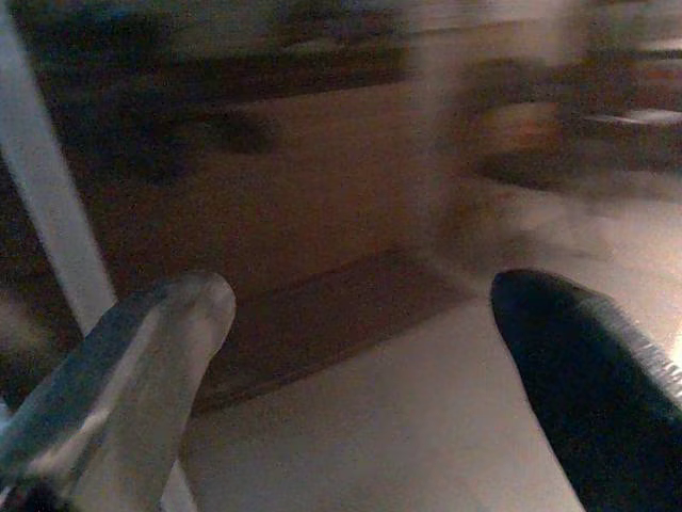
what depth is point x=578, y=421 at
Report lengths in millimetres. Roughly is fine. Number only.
68
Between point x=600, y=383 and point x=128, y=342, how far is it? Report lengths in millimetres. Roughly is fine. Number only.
73
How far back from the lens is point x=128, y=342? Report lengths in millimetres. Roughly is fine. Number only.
67
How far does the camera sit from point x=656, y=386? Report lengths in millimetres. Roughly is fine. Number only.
67
